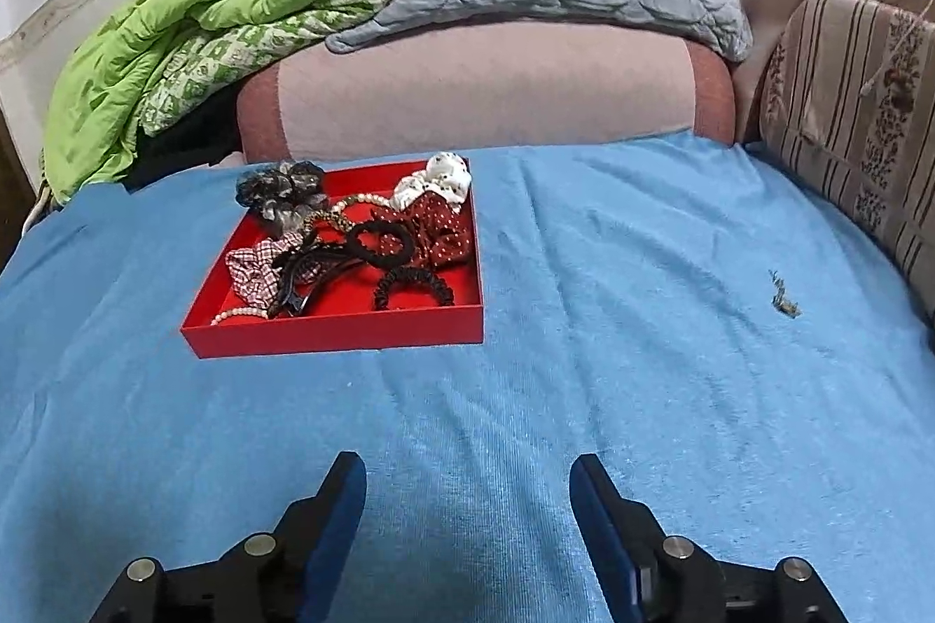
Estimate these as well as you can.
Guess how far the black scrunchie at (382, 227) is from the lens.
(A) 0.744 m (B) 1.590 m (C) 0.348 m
(C)
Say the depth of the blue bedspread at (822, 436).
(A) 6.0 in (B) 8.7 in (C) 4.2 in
(B)
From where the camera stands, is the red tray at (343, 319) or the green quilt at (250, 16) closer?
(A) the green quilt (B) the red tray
(B)
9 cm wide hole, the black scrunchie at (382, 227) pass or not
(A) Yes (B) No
(A)
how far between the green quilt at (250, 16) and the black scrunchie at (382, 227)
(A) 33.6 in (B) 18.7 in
(B)
